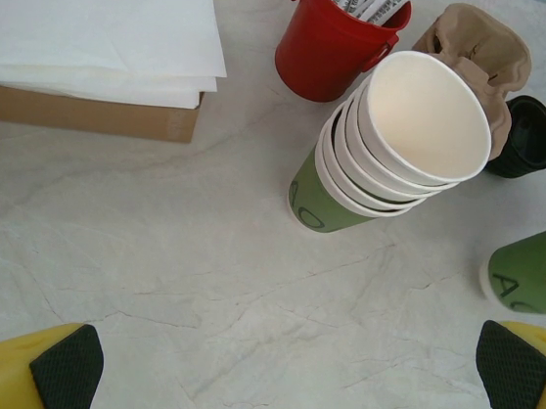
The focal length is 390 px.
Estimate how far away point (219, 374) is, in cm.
29.9
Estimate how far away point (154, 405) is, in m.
0.278
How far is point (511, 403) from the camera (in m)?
0.081
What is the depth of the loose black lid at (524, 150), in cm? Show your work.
Real size ~ 9.5 cm
Endpoints: (516, 177), (540, 102)
Apparent size = sqrt((540 - 516)**2 + (177 - 102)**2) = 79 px
Distance from the camera = focal length * real size / apparent size = 390 * 9.5 / 79 = 46.9 cm
